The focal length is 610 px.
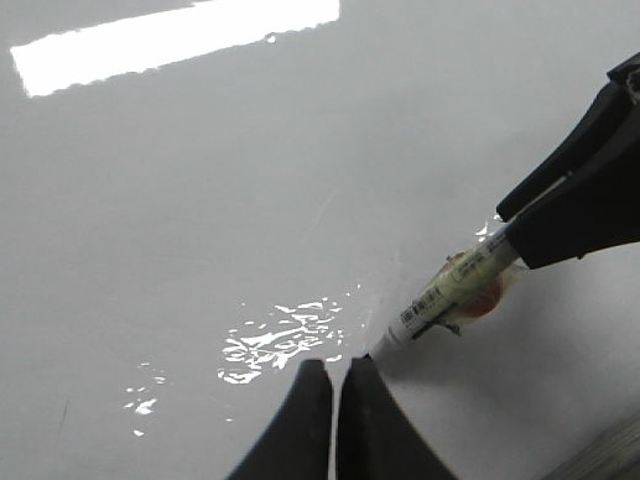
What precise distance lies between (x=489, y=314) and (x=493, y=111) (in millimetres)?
118

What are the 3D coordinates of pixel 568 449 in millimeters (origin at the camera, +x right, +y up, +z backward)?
(128, -108, -314)

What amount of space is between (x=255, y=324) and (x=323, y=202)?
0.070 meters

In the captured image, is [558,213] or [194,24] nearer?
[558,213]

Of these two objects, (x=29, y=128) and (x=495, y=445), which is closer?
(x=29, y=128)

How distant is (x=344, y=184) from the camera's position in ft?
1.016

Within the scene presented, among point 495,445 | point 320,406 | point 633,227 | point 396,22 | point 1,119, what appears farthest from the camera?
point 396,22

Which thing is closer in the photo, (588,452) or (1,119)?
(1,119)

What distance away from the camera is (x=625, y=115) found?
238 mm

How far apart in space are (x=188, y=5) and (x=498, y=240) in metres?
0.189

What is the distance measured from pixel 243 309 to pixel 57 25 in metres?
0.154

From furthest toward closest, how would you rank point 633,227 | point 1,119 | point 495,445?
point 495,445 → point 1,119 → point 633,227

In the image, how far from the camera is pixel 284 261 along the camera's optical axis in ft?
0.948

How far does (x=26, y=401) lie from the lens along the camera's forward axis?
0.791 ft

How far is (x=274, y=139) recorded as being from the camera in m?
0.303

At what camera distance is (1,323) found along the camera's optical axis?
0.245 meters

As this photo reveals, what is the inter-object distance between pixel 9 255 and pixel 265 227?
4.22 inches

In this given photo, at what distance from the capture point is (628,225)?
0.753ft

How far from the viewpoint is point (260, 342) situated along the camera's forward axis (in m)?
0.276

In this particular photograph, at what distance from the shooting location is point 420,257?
314 mm

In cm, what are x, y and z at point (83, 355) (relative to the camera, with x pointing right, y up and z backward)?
(-9.5, -4.7, -25.1)

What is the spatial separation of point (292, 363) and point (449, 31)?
21.3cm

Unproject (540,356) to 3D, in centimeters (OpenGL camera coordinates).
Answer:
(11.7, -6.2, -32.3)
